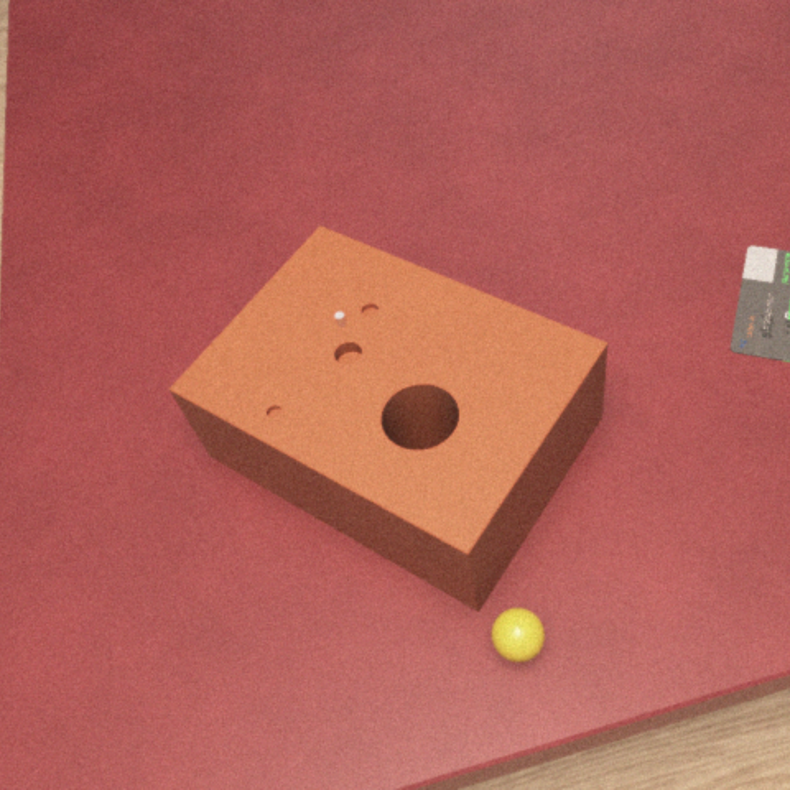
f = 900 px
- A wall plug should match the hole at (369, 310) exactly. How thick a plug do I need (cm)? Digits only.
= 1
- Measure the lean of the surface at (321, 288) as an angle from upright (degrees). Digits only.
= 90
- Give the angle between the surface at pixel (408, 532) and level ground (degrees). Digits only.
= 90
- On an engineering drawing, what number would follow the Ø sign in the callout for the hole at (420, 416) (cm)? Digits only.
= 4
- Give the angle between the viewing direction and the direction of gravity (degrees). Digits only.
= 36
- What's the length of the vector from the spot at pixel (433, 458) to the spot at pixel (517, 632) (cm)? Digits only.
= 9
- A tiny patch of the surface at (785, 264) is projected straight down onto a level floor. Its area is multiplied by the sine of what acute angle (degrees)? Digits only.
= 90
